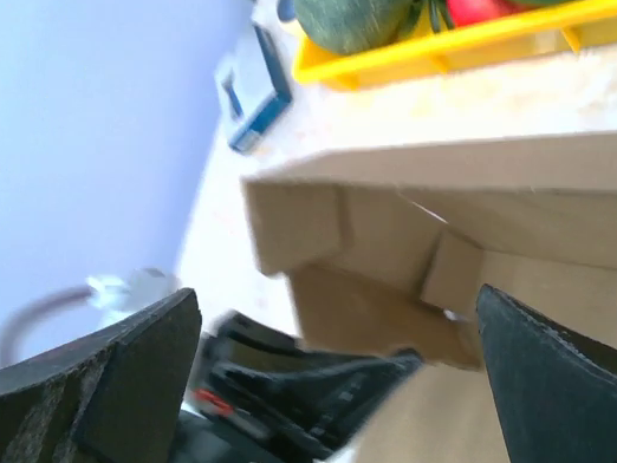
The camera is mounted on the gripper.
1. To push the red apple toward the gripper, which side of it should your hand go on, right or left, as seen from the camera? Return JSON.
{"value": "right"}
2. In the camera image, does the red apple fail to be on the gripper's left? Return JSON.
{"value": "yes"}
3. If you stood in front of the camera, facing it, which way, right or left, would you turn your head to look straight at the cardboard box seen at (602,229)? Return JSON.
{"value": "left"}
